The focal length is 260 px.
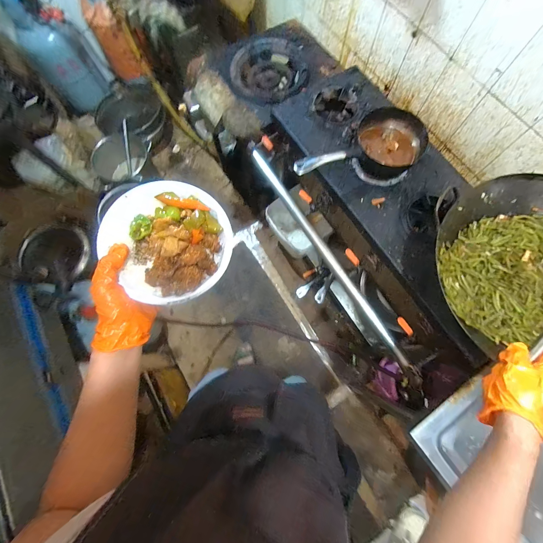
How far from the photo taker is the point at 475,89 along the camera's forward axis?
2.559 feet

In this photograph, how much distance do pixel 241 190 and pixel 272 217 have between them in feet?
1.322

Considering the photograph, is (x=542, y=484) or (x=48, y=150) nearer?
(x=542, y=484)

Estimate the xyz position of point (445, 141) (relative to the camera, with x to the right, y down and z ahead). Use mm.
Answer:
(641, -479, 956)

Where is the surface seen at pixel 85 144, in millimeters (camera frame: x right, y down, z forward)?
(-1301, -887, 1810)

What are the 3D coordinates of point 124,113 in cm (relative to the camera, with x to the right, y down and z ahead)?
(-104.1, -111.8, 183.2)

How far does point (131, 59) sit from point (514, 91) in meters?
2.074

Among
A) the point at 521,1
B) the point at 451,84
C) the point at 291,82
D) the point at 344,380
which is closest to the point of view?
the point at 521,1

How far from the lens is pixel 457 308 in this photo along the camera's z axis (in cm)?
63.3

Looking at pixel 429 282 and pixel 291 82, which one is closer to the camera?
pixel 429 282

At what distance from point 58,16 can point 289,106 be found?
1.607 m

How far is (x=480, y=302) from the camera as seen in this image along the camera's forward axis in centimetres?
65.1

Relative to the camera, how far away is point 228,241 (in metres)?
0.361

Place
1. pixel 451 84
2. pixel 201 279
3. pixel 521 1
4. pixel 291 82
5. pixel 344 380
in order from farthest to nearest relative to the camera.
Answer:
1. pixel 344 380
2. pixel 291 82
3. pixel 451 84
4. pixel 521 1
5. pixel 201 279

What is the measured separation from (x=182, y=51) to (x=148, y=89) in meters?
0.527

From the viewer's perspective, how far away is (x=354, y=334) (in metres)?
1.555

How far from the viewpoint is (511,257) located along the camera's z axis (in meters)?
0.671

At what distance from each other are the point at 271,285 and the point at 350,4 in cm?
133.6

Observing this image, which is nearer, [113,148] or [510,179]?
[510,179]

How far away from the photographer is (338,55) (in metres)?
1.190

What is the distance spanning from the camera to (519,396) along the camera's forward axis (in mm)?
338

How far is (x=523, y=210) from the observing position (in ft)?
2.314

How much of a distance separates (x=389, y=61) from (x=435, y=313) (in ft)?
3.131
